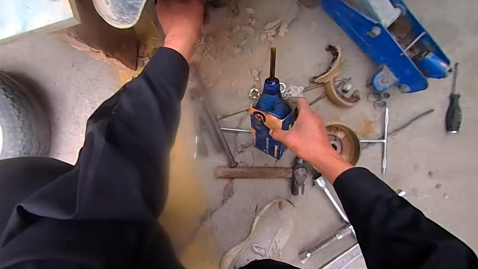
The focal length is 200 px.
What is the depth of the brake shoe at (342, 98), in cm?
58.2
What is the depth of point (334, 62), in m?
0.554
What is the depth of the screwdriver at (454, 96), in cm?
61.0
